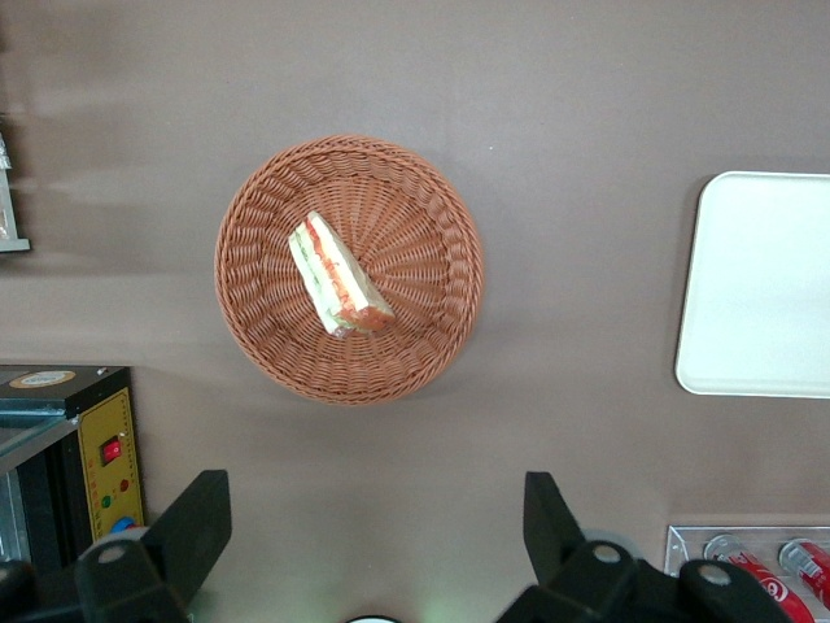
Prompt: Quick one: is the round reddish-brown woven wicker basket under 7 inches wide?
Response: no

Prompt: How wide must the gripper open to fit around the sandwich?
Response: roughly 2.3 inches

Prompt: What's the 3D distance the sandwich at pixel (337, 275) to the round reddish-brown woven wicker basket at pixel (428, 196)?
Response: Straight line: 5.4 inches.

